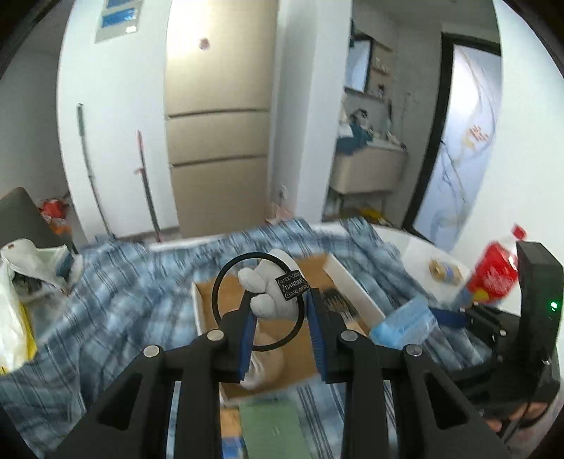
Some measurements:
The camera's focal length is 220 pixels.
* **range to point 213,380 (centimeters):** 5.6
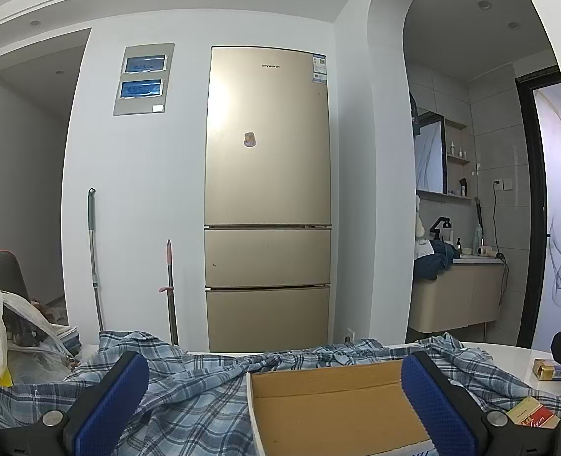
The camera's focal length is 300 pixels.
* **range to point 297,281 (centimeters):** 124.5
